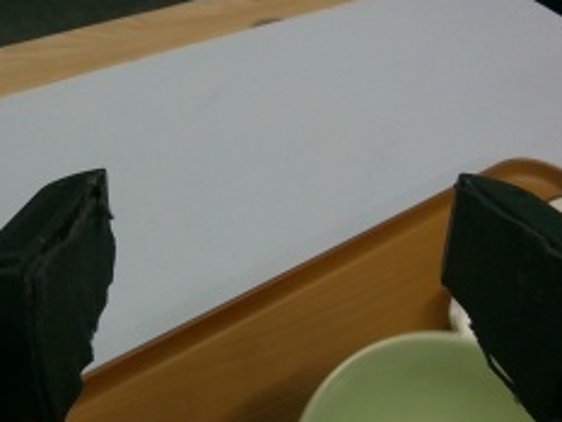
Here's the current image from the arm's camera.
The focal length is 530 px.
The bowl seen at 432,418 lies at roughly 0.221m from the camera.
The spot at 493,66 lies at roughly 0.458m from the camera.
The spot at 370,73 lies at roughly 0.429m from the camera.
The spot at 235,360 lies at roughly 0.251m from the camera.
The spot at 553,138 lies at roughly 0.402m from the camera.
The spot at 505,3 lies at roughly 0.541m from the camera.
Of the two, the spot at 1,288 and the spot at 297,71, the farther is the spot at 297,71.
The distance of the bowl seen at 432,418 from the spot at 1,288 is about 0.198m.
